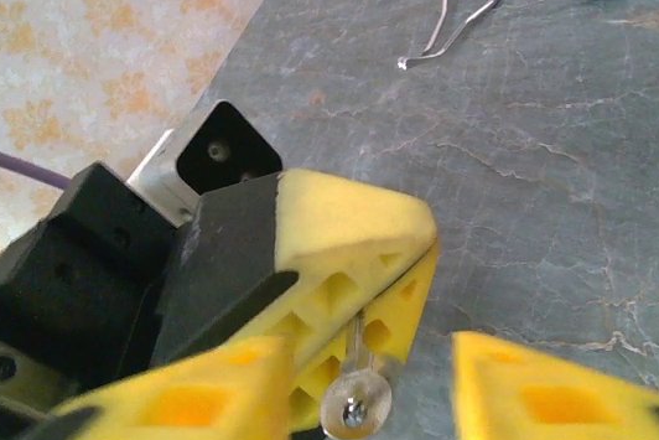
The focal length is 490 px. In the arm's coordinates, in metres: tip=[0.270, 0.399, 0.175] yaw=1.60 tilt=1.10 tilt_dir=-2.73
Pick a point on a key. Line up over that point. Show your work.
Key: pixel (356, 410)
Going straight down, the gripper lands at: (589, 404)
Error right in the image ≈ -0.021 m
Error up in the image ≈ -0.007 m
Image right, in the arm's axes = (cos(yaw), sin(yaw)) = (cos(1.60), sin(1.60)) = (-0.029, 1.000)
Image up, in the arm's axes = (-sin(yaw), cos(yaw)) = (-1.000, -0.029)
Move = error right × image right + error up × image up = -0.021 × (-0.029, 1.000) + (-0.007) × (-1.000, -0.029) = (0.008, -0.021) m
Goal = tip + move = (0.270, 0.399) + (0.008, -0.021) = (0.278, 0.378) m
Distance to move = √(0.008² + (-0.021)²) = 0.022 m
Lined up before moving (within 0.02 m)? 0.022 ≥ 0.02, so no
